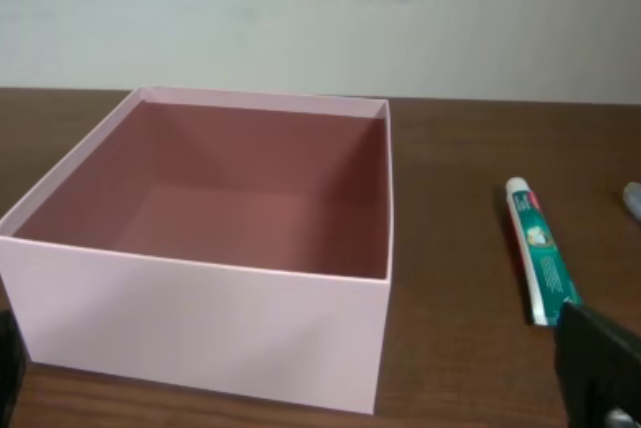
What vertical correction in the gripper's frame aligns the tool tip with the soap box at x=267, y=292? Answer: 8.2 centimetres down
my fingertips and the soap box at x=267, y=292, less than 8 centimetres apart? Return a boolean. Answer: False
